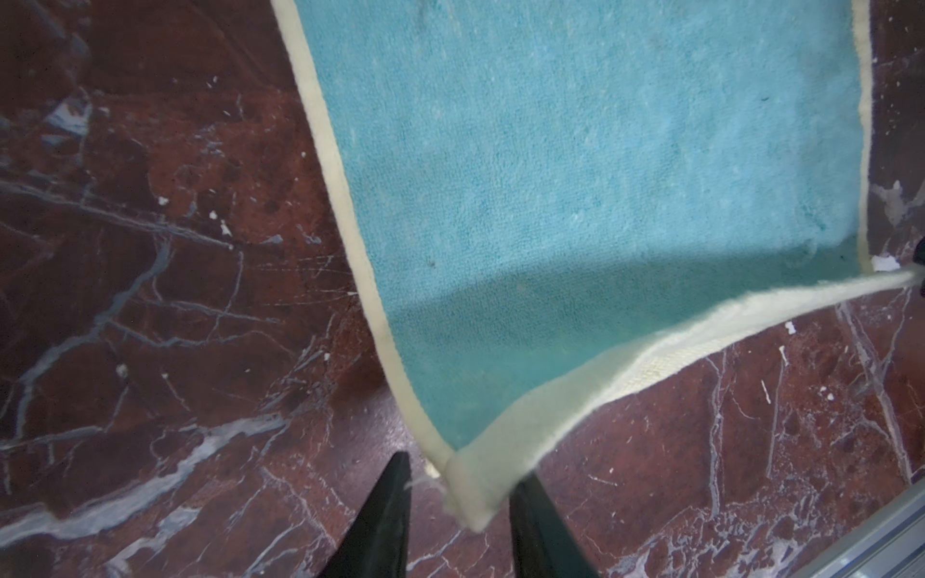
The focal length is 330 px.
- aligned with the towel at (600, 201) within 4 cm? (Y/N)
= N
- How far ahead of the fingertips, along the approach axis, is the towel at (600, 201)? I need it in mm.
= 78
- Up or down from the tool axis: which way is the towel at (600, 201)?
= up
